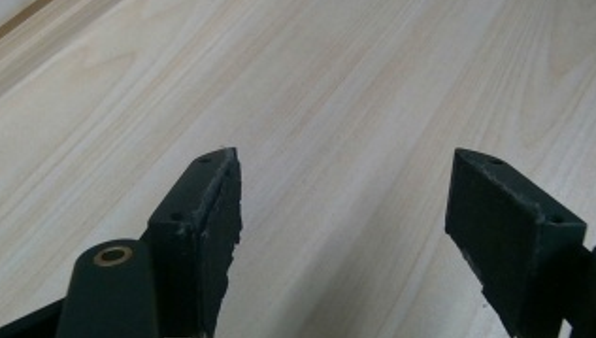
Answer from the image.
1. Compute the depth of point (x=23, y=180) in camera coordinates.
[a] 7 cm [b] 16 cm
b
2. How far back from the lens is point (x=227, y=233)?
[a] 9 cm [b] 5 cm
a
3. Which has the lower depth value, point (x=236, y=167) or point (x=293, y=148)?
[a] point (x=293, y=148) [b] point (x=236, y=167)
b
